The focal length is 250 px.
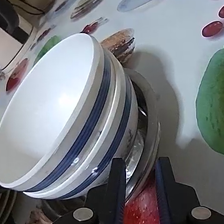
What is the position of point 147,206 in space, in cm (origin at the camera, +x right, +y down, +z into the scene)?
(2.4, 6.8, 16.9)

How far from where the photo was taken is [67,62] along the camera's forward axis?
192mm

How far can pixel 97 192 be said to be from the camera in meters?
0.10

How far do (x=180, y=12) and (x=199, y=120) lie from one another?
136mm

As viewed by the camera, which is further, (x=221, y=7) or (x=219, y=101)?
(x=221, y=7)

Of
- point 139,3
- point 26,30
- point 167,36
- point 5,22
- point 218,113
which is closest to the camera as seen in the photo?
point 218,113

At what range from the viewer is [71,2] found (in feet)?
1.78

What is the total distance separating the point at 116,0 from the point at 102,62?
0.27 metres

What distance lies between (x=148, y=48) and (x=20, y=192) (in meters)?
0.24

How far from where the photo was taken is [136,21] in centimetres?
29.5

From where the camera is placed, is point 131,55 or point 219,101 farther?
point 131,55

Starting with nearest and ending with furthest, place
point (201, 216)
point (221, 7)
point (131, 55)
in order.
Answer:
point (201, 216) → point (221, 7) → point (131, 55)

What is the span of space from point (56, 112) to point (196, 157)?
0.369ft

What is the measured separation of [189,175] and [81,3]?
433 mm

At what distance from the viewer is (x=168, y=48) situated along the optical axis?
231mm

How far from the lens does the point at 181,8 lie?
248mm

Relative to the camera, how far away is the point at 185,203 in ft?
0.27

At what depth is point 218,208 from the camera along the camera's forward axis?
0.13 meters

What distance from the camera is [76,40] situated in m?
0.18

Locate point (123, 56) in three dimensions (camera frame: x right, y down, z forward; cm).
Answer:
(1.2, -6.3, 27.8)

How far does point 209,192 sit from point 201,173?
0.01 m

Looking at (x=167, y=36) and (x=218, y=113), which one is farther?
(x=167, y=36)

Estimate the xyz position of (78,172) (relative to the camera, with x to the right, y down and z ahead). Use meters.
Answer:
(-0.017, 0.031, 0.124)
